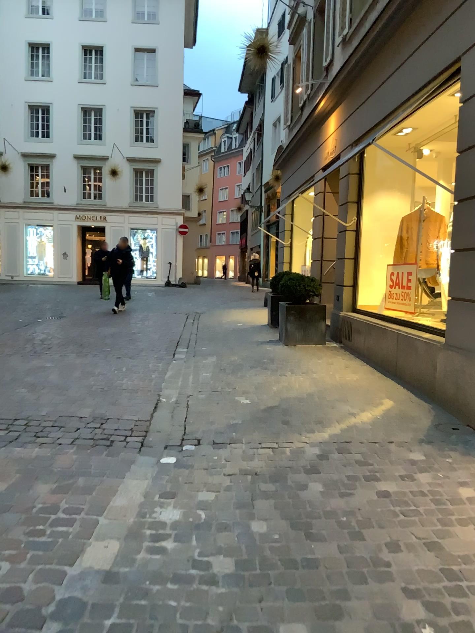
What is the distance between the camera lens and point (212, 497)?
2762 millimetres

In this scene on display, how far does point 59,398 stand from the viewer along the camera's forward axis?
4.40 m

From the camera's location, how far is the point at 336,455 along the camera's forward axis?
11.0 ft

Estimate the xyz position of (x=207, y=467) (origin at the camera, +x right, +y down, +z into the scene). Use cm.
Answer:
(-17, 94, 315)

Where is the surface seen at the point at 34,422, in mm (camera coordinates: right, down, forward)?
(-1444, 811, 3770)

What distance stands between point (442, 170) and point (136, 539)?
3.72 m

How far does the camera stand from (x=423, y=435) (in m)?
3.73

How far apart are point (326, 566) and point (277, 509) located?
52 cm

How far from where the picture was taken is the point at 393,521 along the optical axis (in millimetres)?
2494

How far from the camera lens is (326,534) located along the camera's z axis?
239 centimetres

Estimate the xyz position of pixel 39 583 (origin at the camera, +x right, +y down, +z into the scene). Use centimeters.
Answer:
(-74, 103, 197)

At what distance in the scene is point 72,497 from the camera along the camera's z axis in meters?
2.66

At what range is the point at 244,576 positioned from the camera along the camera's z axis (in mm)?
2072

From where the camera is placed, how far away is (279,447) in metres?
3.49

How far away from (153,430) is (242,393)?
122 cm

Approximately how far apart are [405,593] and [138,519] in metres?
1.21
